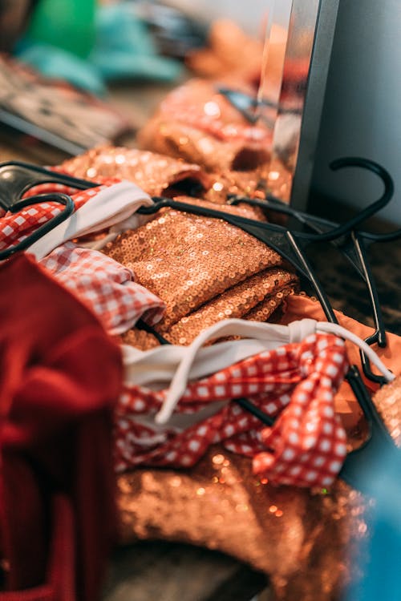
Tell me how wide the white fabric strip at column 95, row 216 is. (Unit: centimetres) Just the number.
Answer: 2.8
